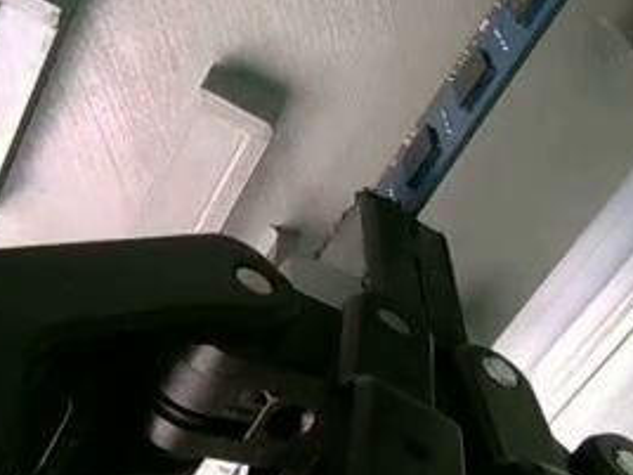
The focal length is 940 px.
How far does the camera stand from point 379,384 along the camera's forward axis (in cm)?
10.2

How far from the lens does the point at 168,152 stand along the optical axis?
203 mm

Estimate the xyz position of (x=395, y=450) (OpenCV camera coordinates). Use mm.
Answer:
(8, 21, 92)

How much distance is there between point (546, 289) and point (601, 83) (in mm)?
52

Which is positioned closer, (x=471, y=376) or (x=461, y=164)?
(x=471, y=376)

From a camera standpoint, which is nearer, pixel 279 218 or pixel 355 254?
pixel 355 254

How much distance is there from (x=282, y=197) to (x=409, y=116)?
3.4 centimetres

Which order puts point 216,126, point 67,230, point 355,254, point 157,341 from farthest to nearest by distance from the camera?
point 67,230, point 216,126, point 355,254, point 157,341

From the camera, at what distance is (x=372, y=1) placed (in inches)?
7.65

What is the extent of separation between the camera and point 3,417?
7.8cm

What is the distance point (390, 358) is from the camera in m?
0.114

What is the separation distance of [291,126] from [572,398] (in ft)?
0.338

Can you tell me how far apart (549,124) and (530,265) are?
0.113 feet

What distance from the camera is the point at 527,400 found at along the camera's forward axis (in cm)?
12.6

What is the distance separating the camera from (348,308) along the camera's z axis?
12.5cm

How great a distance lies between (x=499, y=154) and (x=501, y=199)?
0.036 ft

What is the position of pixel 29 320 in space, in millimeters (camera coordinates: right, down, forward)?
(-28, 8, 90)

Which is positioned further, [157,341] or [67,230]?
[67,230]

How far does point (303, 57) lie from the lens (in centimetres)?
20.0

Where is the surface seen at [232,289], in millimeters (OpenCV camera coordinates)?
(-10, 6, 112)

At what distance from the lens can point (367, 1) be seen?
19.4 centimetres

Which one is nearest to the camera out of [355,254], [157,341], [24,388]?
[24,388]

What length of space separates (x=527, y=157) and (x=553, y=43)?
0.081ft
